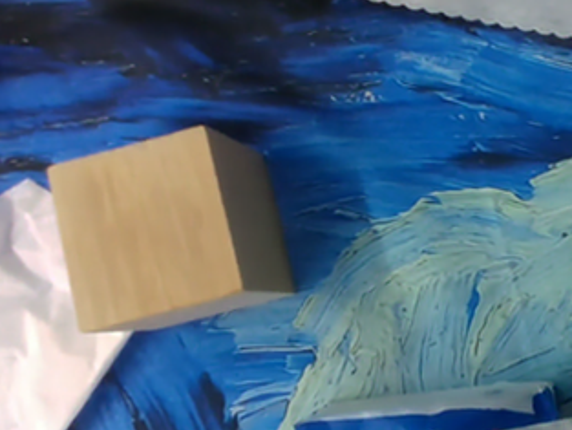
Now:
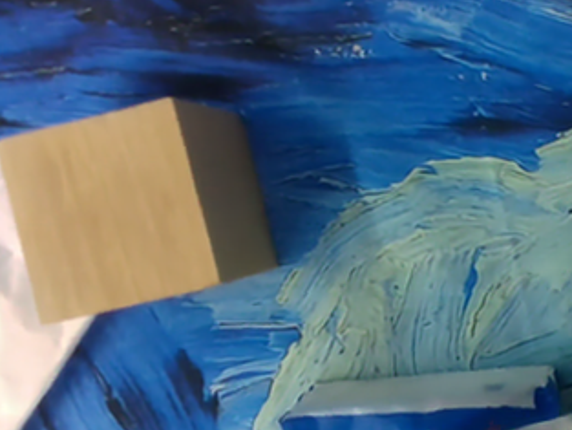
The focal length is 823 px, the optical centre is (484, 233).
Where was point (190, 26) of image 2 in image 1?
[221, 79]
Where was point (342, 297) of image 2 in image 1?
[354, 320]
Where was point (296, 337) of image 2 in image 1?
[312, 359]
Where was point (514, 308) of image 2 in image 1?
[514, 327]
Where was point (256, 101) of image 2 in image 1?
[278, 142]
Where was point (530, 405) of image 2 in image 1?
[529, 410]
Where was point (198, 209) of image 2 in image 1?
[224, 223]
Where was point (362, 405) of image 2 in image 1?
[371, 410]
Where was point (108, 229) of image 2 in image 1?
[144, 243]
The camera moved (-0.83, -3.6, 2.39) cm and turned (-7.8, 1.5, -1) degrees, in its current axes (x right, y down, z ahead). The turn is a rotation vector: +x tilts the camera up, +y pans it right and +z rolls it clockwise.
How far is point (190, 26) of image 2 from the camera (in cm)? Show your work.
Match in image 1: (221, 79)
Lens distortion: small
With the camera's turn undone = (221, 79) rotated by (7.8, -1.5, 1) degrees = (191, -48)
Disparity in y = -48 − 26 = -74 px
Pixels from centre = -48 − 233 = -281 px
Depth = (focal length × move down − pixels from centre × move ahead) ÷ disparity = (823 × (-3.6) − (-281) × 2.39) ÷ (-74) = (-2962.8 − (-671.59)) ÷ (-74) = -2291.21 ÷ (-74) = 31.0 cm
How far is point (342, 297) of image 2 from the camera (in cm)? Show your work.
Match in image 1: (354, 320)
Lens distortion: small
With the camera's turn undone = (354, 320) rotated by (7.8, -1.5, 1) degrees = (332, 205)
Disparity in y = 205 − 297 = -92 px
Pixels from centre = 205 − 233 = -28 px
Depth = (focal length × move down − pixels from centre × move ahead) ÷ disparity = (823 × (-3.6) − (-28) × 2.39) ÷ (-92) = (-2962.8 − (-66.92)) ÷ (-92) = -2895.88 ÷ (-92) = 31.5 cm
